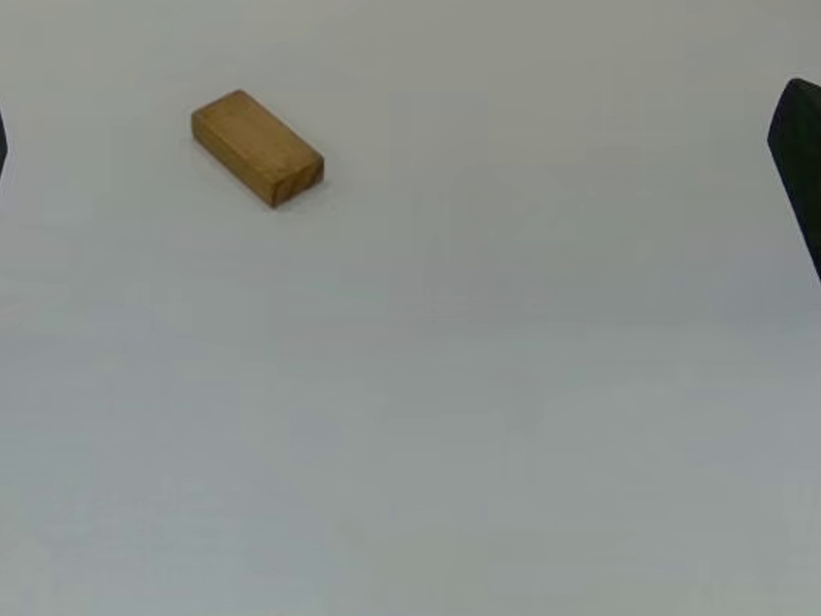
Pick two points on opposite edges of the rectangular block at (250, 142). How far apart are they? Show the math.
Actual size ~ 5.9 cm
Endpoints: (207, 105), (306, 191)
Size in pixels = sqrt((306 - 207)**2 + (191 - 105)**2) = 131 px
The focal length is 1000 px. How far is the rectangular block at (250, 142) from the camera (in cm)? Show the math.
Depth = focal length * actual size / size in pixels = 1000 * 5.9 / 131 = 45.0 cm
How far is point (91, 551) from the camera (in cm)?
30.9
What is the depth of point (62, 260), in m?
0.401
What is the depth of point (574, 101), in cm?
48.4
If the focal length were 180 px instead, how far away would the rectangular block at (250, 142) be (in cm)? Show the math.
Depth = focal length * actual size / size in pixels = 180 * 5.9 / 131 = 8.1 cm
